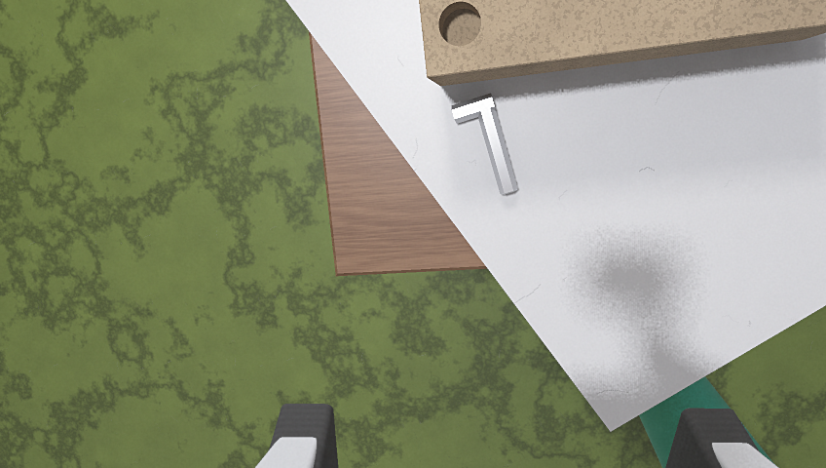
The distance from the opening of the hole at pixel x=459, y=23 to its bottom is 15 mm.
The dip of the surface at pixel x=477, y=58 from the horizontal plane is 0°.
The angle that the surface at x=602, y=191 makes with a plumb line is 90°.
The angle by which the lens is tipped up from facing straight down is 14°.
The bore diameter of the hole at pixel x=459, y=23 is 18 mm.
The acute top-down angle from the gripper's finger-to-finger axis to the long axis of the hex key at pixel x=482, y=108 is 73°.
